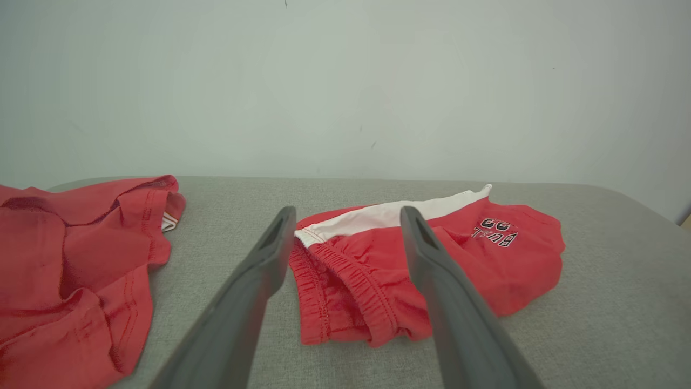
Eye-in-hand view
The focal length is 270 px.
Operator: how far between the point at (154, 258) and the point at (227, 37)
I need it in cm. No need to be exact.
Robot: 38
Operator: depth of the point at (586, 152) relative to the point at (154, 258), how much more
I need it in cm. No need to be exact.
Robot: 43
Operator: Given the point at (245, 241) and the point at (330, 313), return the one farther from the camera.
Robot: point at (245, 241)
Operator: Is the point at (240, 223) more distant from the camera than 20 cm? True or false?
Robot: True.
